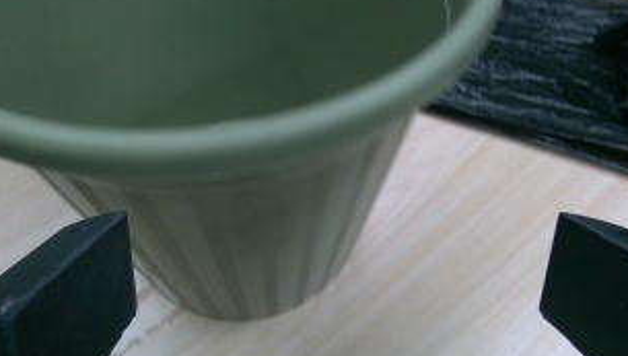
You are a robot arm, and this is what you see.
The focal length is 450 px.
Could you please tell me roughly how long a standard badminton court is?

About 13.4 metres.

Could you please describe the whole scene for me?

A green, round, open-topped container with vertical ribs on its outside stands on a pale wood-look surface. Dark, wrinkled material lies in the upper right, and two black gripper fingers show at the left and right edges. The view is close up and a little blurry.

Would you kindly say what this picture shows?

It shows a close view of a green, ribbed, bucket-like container on a light wood-look surface, with black gripper fingers at the sides.

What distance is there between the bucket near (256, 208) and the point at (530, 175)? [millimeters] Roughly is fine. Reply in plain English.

The straight-line distance between the bucket near (256, 208) and the point at (530, 175) is 272 millimeters.

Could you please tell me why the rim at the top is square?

It isn't square; the rim is rounded.

